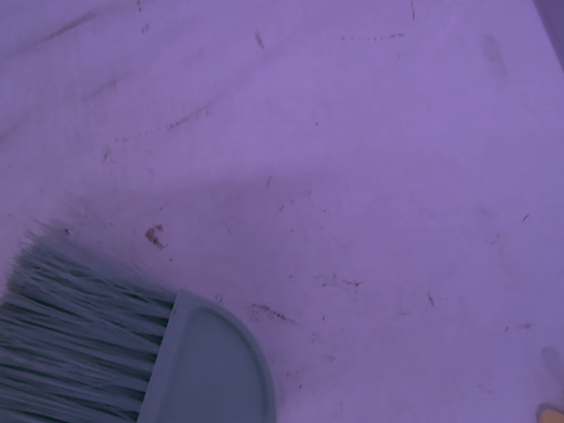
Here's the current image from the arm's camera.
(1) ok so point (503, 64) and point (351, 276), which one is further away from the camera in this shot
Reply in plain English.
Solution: Looks like point (503, 64).
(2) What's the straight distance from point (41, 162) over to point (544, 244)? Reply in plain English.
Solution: ~264 mm
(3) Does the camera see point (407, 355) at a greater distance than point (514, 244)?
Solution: No
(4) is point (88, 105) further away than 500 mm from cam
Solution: No
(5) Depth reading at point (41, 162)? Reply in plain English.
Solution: I'd say 175 mm.
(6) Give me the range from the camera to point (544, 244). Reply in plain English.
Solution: Depth: 232 mm.
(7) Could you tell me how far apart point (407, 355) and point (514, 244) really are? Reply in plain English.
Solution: I'd say 93 mm.
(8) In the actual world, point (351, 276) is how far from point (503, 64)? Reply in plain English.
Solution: About 181 mm.
